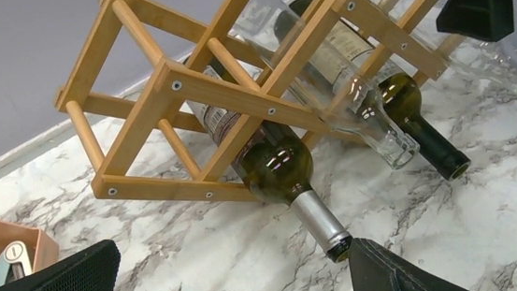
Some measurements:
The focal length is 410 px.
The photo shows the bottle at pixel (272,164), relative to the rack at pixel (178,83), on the right.
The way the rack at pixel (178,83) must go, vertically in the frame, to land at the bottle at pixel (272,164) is down.
